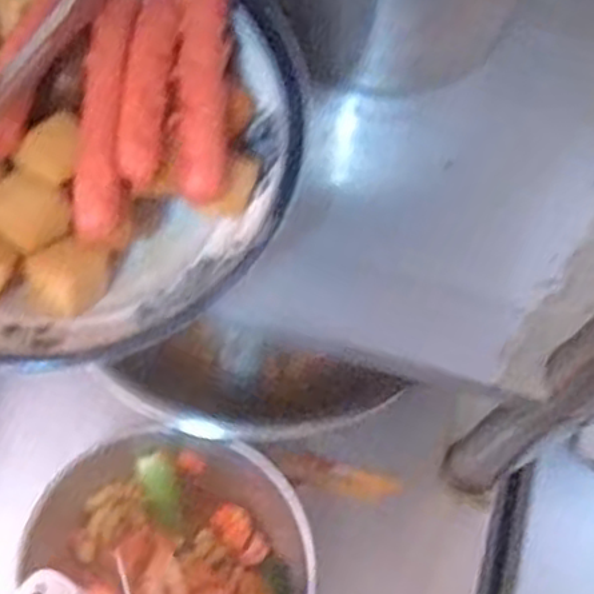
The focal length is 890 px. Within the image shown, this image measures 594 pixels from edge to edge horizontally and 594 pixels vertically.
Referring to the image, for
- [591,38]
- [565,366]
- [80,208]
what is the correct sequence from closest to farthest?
1. [80,208]
2. [565,366]
3. [591,38]

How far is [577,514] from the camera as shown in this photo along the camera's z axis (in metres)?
0.704

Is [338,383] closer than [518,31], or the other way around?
[518,31]

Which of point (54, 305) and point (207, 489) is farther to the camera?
point (207, 489)

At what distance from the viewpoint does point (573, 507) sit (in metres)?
0.705

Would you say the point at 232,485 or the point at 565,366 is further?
the point at 232,485

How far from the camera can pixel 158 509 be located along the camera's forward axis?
613mm

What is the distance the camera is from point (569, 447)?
717 millimetres

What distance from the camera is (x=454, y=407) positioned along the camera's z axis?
669 mm

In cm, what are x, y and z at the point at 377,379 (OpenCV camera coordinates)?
(5.6, 5.9, 63.4)

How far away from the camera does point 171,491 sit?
2.014 feet

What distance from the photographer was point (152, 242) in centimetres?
41.6

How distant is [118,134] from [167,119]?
0.070 feet

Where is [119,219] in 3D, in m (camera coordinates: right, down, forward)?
(-0.074, -0.032, 0.365)

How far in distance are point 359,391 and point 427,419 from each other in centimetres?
7.1

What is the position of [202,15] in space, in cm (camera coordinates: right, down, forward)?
(-4.1, -12.1, 38.2)

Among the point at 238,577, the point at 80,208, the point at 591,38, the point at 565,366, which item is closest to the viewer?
the point at 80,208

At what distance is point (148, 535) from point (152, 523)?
0.018 metres

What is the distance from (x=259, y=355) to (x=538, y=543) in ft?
0.865

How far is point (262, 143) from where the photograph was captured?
0.390 m

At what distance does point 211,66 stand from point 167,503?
345mm

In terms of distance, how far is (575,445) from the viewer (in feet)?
2.374

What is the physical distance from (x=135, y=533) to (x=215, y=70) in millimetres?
352
